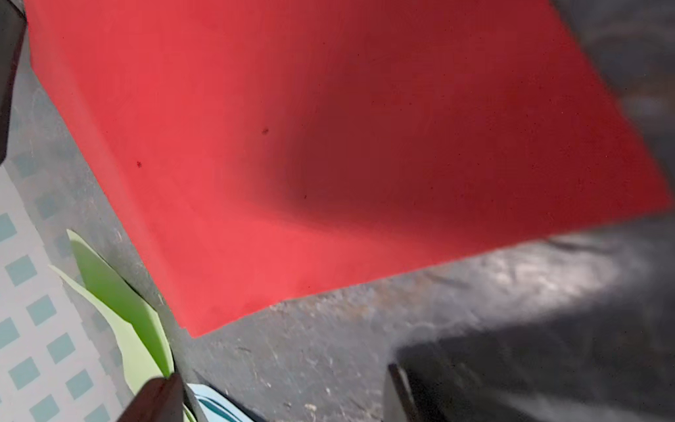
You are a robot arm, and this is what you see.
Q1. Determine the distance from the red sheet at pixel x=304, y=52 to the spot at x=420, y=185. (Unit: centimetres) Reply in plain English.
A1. Measured point to point, the red sheet at pixel x=304, y=52 and the spot at x=420, y=185 are 2.9 cm apart.

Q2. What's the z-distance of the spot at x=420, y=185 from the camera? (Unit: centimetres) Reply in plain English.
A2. In camera coordinates, the spot at x=420, y=185 has a depth of 7.4 cm.

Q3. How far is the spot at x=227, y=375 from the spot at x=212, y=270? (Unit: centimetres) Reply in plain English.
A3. The distance separating the spot at x=227, y=375 and the spot at x=212, y=270 is roughly 6.3 cm.

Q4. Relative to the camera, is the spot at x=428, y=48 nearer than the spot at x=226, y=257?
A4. Yes.

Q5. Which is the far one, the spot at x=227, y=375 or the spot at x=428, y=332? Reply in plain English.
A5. Of the spot at x=227, y=375 and the spot at x=428, y=332, the one sitting further away is the spot at x=227, y=375.

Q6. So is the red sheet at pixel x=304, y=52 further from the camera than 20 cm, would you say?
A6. No.

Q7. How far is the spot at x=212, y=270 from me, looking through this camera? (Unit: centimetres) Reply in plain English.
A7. From the lens, the spot at x=212, y=270 is about 15.4 cm away.

